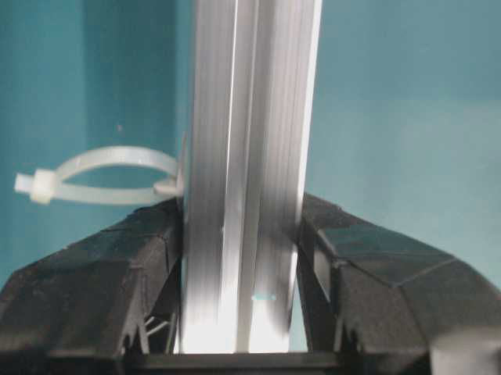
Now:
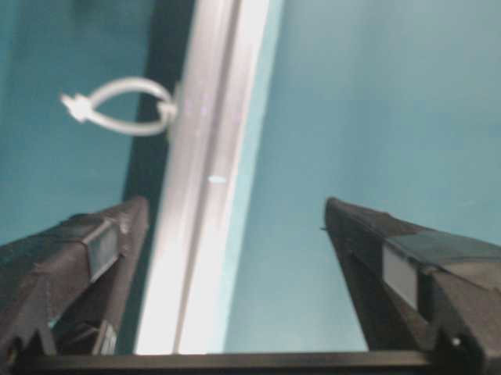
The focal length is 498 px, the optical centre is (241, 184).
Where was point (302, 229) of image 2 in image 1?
[342, 177]
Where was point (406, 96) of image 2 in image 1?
[445, 45]
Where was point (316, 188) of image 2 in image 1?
[354, 140]
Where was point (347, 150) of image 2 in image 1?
[383, 103]
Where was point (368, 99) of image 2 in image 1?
[404, 51]
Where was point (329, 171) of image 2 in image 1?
[366, 124]
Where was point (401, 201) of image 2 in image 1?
[437, 146]
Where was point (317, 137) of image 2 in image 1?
[353, 93]
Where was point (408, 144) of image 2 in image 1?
[445, 93]
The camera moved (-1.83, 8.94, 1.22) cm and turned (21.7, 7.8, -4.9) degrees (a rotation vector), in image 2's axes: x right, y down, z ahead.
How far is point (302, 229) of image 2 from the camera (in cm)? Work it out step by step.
In image 1: (342, 177)
Lens distortion: small
Without the rotation = (342, 177) rotated by (-21.7, -7.8, 4.9) degrees = (269, 379)
Shift in y = 379 - 229 = 150 px
Pixels from centre = 379 - 184 = 195 px
Depth = (focal length · move down - pixels from centre · move ahead) / shift = (498 · 8.94 - 195 · 1.22) / 150 = (4452.12 - 237.9) / 150 = 4214.22 / 150 = 28.1 cm
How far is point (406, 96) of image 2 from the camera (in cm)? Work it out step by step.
In image 1: (445, 45)
Lens distortion: small
Without the rotation = (445, 45) rotated by (-21.7, -7.8, 4.9) degrees = (367, 253)
Shift in y = 253 - 96 = 157 px
Pixels from centre = 253 - 184 = 69 px
Depth = (focal length · move down - pixels from centre · move ahead) / shift = (498 · 8.94 - 69 · 1.22) / 157 = (4452.12 - 84.18) / 157 = 4367.94 / 157 = 27.8 cm
